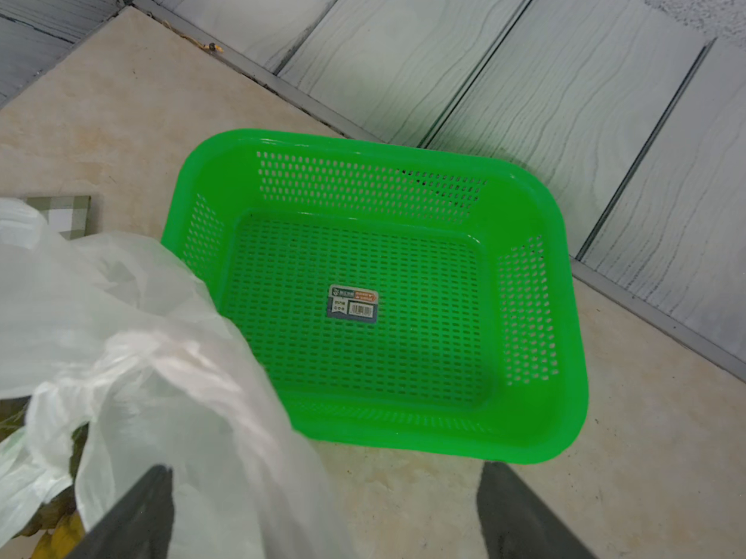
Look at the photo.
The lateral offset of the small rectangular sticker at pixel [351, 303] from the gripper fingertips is 20mm right.
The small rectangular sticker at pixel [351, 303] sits 435mm from the camera.
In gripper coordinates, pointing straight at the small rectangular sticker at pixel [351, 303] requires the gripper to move down.
